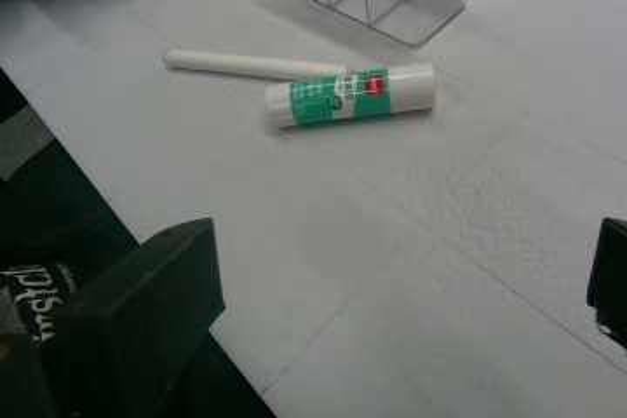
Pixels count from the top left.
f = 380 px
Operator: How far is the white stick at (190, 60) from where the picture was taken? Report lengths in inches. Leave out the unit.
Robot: 10.5
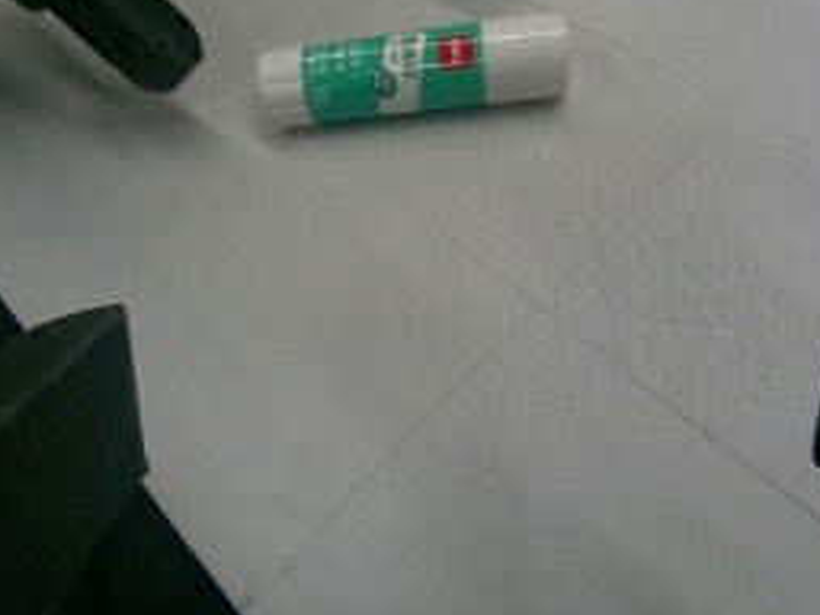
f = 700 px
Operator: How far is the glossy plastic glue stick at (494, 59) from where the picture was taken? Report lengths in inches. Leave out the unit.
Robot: 8.2
